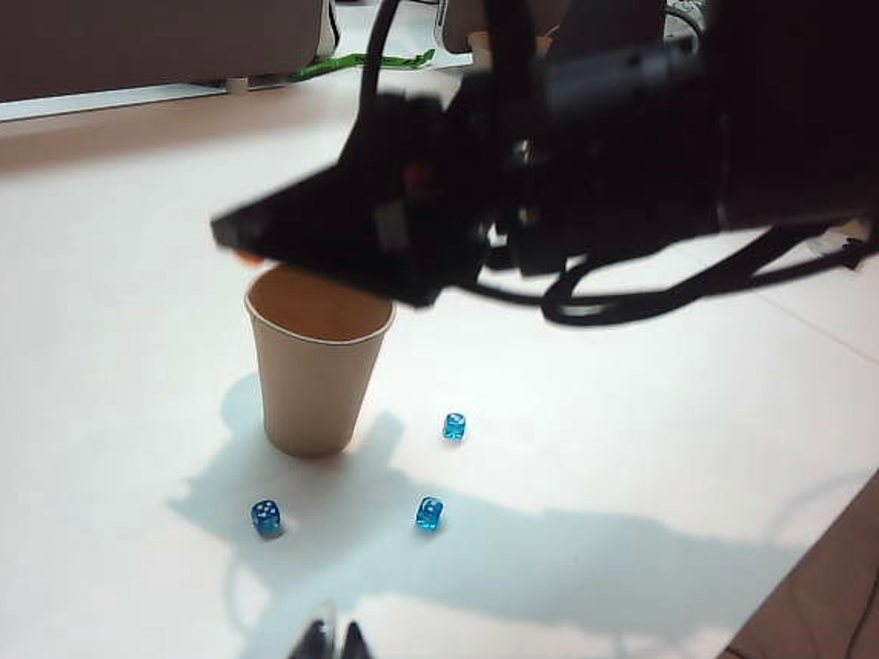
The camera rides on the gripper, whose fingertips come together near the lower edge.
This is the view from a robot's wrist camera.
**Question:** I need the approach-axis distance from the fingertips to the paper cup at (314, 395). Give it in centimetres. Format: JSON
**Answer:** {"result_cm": 23.8}

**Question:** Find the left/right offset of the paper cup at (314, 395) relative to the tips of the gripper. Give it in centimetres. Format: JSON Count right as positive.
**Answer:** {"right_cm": -3.7}

